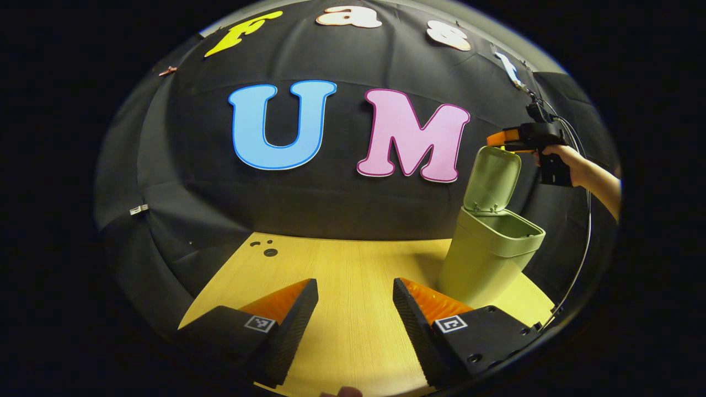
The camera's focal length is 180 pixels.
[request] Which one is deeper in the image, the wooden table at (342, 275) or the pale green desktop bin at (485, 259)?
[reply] I'd go with the wooden table.
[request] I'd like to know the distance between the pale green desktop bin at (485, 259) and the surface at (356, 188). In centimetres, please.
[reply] Roughly 42.0cm.
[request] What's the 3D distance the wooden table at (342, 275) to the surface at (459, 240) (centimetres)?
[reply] Best guess: 35.6cm.
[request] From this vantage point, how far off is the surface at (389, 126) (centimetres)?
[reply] I'd say 45.5cm.
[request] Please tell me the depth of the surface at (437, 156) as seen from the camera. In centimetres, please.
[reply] The depth is 50.7cm.
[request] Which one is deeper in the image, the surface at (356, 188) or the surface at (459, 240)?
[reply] The surface at (356, 188) is further away.
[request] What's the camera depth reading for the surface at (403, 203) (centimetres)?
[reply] 58.7cm, roughly.
